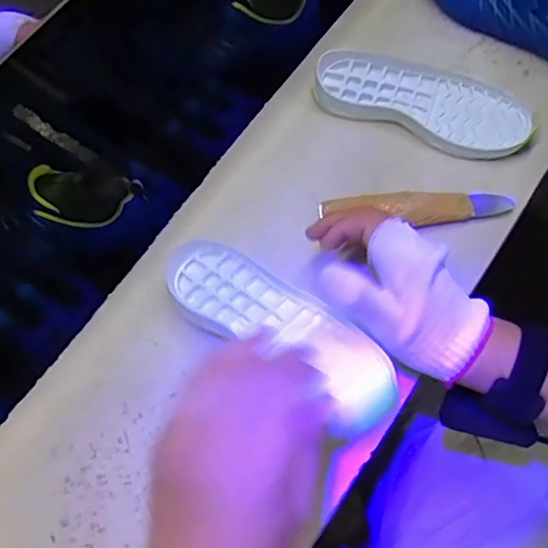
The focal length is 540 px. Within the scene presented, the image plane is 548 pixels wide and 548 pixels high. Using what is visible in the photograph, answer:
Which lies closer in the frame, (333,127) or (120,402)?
(120,402)

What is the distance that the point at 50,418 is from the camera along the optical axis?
1.444ft

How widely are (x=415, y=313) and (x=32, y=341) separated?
14.48 inches

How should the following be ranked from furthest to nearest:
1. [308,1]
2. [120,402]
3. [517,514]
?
[308,1] → [517,514] → [120,402]

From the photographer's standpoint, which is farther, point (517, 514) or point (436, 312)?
point (517, 514)

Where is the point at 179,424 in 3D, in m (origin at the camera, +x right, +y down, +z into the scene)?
(-0.052, 0.082, 0.293)

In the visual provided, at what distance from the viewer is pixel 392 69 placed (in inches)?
21.38

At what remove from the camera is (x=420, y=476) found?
0.543 meters

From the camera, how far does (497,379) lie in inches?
14.83

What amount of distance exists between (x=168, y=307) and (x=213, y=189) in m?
0.124

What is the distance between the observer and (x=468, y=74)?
54.5cm

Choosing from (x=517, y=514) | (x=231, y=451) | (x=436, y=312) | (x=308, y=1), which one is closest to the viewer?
(x=231, y=451)

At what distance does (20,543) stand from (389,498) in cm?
36.9

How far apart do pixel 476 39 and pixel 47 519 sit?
0.589 m

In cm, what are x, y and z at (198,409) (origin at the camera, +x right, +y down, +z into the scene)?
(-4.2, 7.4, 29.5)

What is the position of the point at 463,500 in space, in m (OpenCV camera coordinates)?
(0.182, 0.217, 0.508)

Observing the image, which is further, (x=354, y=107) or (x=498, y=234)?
(x=354, y=107)

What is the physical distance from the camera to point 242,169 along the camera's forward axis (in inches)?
20.59

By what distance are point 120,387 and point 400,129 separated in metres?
0.345

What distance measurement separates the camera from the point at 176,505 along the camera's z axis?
0.914ft

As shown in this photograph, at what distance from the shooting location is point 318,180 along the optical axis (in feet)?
1.689

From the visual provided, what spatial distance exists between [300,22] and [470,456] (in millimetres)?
501

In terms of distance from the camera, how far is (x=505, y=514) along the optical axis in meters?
0.493
